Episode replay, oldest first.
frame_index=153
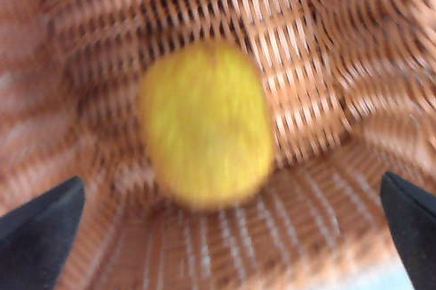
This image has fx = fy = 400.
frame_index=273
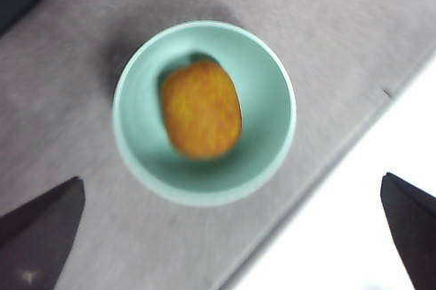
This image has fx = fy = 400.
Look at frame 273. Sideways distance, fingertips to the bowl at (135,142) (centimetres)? left by 6.8
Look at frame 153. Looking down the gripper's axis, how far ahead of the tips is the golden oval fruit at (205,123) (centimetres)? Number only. 4.7
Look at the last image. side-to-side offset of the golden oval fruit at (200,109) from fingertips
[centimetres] left by 2.4
